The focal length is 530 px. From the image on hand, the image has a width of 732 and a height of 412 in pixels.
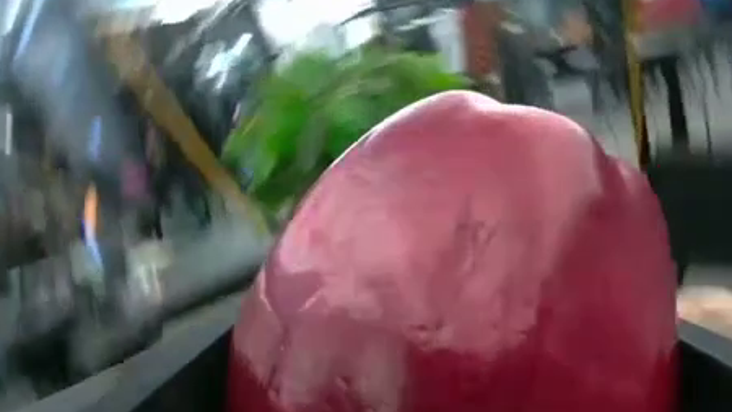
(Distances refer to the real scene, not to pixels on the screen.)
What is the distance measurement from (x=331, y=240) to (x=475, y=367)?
0.03m

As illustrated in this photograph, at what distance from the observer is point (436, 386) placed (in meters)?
0.07

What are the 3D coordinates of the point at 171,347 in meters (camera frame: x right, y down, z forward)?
(-0.029, 0.022, 0.081)

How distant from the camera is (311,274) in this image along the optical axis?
2.96 inches

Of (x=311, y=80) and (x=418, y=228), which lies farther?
(x=311, y=80)

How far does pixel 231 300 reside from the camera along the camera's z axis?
3.029 feet

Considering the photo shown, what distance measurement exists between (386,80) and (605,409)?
0.40 meters

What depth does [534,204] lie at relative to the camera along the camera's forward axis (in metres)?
0.07

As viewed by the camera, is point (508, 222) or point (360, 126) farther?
point (360, 126)

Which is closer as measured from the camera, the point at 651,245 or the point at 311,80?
the point at 651,245

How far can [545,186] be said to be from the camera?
73mm

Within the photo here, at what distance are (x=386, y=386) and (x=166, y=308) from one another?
0.87m

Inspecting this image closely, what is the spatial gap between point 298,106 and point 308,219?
369 mm

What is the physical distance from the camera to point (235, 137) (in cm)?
49.0

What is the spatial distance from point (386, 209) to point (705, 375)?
0.06 metres

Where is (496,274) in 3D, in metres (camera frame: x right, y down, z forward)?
(0.017, 0.009, 0.068)

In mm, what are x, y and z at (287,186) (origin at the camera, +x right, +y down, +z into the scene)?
(-66, -16, 451)

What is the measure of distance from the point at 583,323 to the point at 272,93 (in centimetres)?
42.1

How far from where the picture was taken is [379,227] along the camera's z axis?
0.07 metres

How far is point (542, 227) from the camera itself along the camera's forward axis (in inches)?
2.76

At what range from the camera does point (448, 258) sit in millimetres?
70
